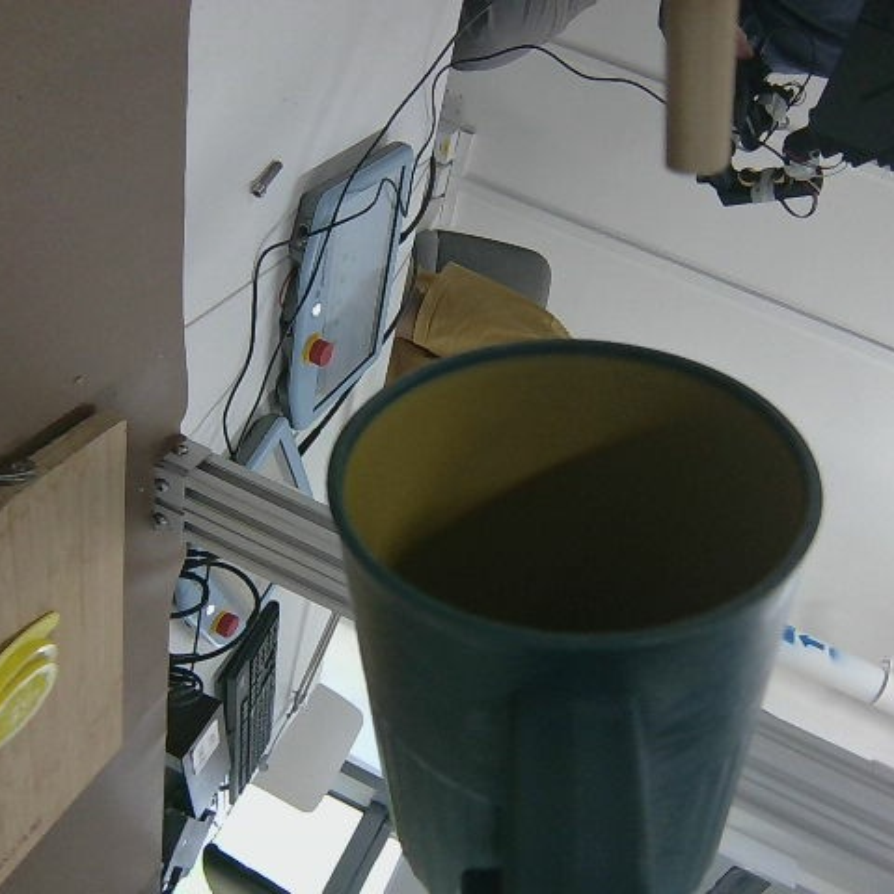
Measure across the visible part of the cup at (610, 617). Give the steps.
Actual size ~ 6.0 cm
Edges: (356, 617), (783, 617)
Size in the image = 783 - 356 = 427 px
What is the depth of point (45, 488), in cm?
48.3
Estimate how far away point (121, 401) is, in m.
0.55
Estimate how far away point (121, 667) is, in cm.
68.5
